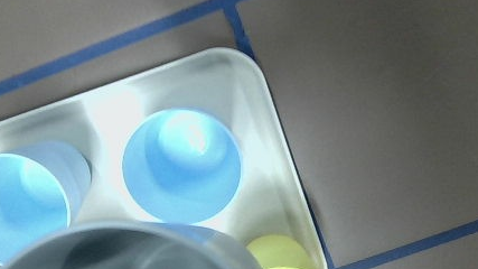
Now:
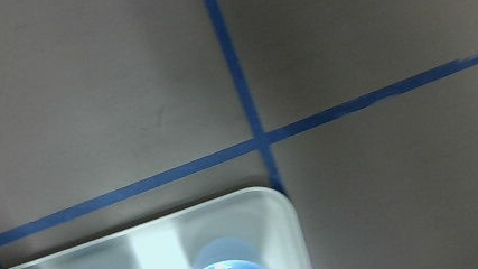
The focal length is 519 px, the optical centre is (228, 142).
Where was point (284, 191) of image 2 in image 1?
[252, 54]
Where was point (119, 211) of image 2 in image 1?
[73, 78]
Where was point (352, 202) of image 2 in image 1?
[329, 71]
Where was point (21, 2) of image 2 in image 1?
out of view
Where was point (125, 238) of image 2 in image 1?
[80, 105]
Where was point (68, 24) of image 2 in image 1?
out of view
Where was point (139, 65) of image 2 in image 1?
out of view
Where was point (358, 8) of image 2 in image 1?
out of view
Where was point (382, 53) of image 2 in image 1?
out of view
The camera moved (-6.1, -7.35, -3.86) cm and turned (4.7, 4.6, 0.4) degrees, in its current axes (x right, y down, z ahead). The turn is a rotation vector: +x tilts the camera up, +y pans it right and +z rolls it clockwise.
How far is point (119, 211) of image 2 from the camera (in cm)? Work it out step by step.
In image 1: (73, 78)
Lens distortion: small
With the camera's turn undone = (73, 78) rotated by (-4.7, -4.6, -0.4) degrees = (27, 121)
Parallax in x = 27 − 119 = -92 px
Pixels from centre = 27 − 228 = -201 px
Depth = (focal length × move right − pixels from centre × move ahead) / parallax = (519 × (-6.1) − (-201) × (-3.86)) / (-92) = (-3165.9 − 775.86) / (-92) = -3941.76 / (-92) = 42.8 cm
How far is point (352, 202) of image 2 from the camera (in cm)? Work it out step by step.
In image 1: (329, 71)
Lens distortion: small
With the camera's turn undone = (329, 71) rotated by (-4.7, -4.6, -0.4) degrees = (285, 114)
Parallax in y = 114 − 202 = -88 px
Pixels from centre = 114 − 142 = -28 px
Depth = (focal length × move down − pixels from centre × move ahead) / parallax = (519 × (-7.35) − (-28) × (-3.86)) / (-88) = (-3814.65 − 108.08) / (-88) = -3922.73 / (-88) = 44.6 cm
